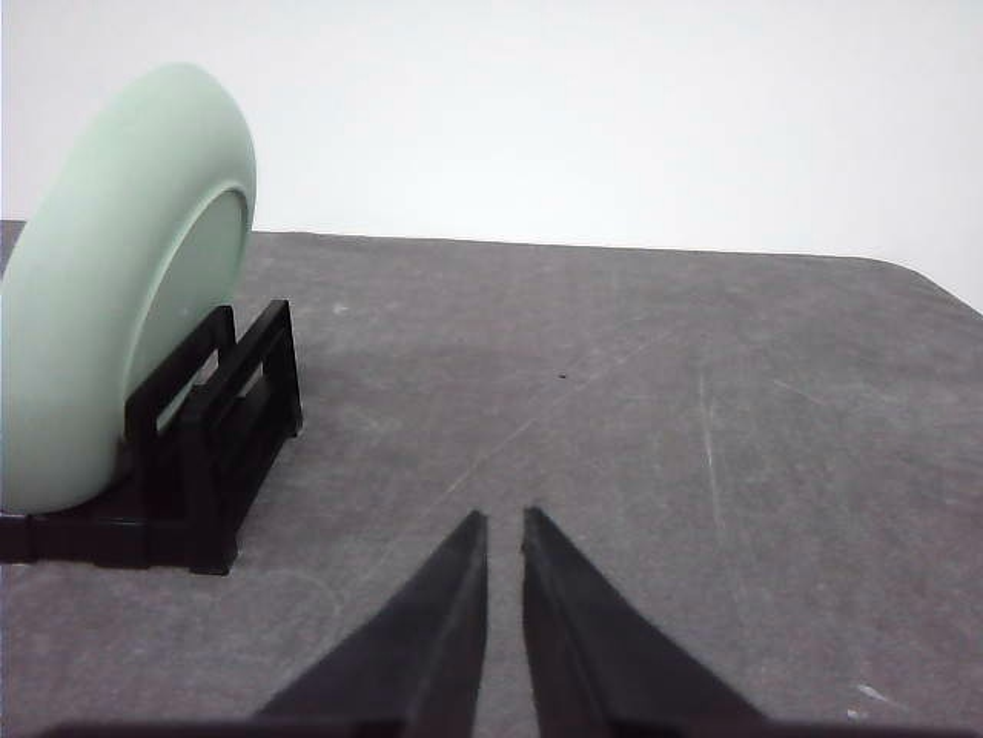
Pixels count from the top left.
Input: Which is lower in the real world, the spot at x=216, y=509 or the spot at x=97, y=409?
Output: The spot at x=216, y=509.
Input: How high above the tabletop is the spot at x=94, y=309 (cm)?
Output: Approx. 12.5 cm.
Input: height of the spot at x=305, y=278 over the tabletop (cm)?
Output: Approx. 0.0 cm.
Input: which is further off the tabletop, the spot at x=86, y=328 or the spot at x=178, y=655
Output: The spot at x=86, y=328.
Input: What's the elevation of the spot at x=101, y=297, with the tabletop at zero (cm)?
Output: Approx. 12.8 cm.
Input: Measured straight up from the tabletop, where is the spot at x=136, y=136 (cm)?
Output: Approx. 17.3 cm.
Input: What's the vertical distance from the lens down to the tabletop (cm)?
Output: Approx. 21.9 cm.
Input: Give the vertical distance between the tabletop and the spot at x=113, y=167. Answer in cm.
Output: Approx. 16.6 cm.
